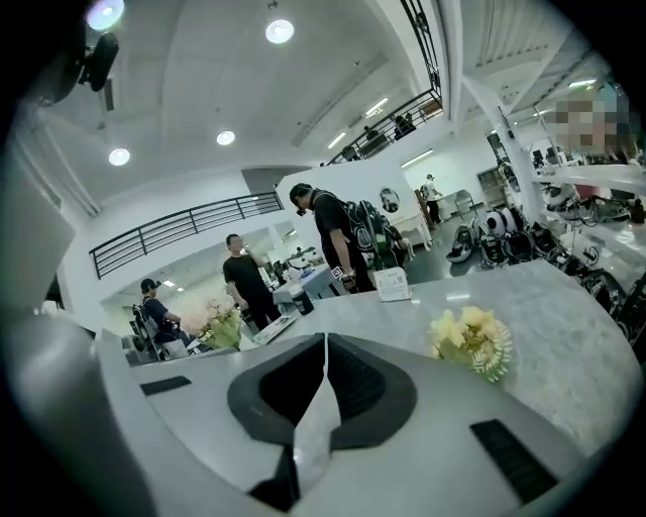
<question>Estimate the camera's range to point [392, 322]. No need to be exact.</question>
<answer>0.4 meters</answer>
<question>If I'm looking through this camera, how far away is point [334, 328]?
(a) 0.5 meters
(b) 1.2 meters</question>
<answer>a</answer>
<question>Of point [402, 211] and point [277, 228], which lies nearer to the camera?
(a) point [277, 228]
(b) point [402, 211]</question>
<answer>b</answer>
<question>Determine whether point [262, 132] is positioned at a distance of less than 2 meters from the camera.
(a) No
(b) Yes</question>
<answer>a</answer>
